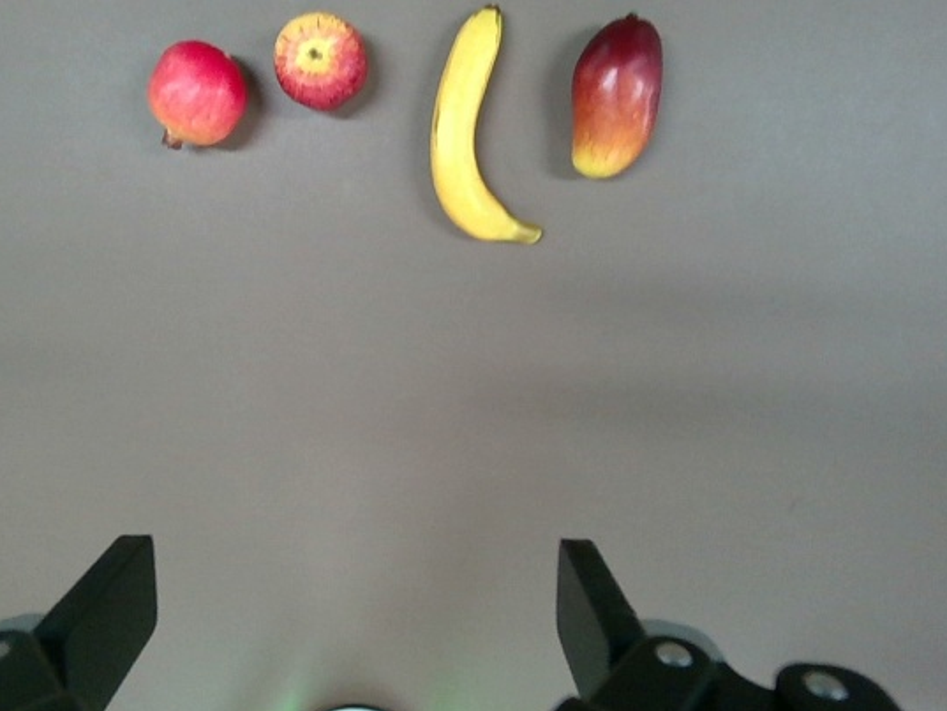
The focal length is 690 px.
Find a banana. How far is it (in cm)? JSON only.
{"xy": [468, 122], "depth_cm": 54.3}
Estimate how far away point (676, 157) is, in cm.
57.1
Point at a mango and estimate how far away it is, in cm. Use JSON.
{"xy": [616, 94], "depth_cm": 51.2}
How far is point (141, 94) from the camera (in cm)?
59.2
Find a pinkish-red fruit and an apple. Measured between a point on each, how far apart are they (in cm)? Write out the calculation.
Pinkish-red fruit: at (198, 94), depth ≈ 52.3 cm
Apple: at (321, 60), depth ≈ 51.7 cm
Gap across the image ≈ 9.8 cm
Depth gap = 52.3 - 51.7 = 0.6 cm
Straight-line distance = sqrt(gap across the image^2 + depth gap^2) = sqrt(9.8^2 + 0.6^2) = 9.8 cm
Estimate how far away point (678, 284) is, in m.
0.591
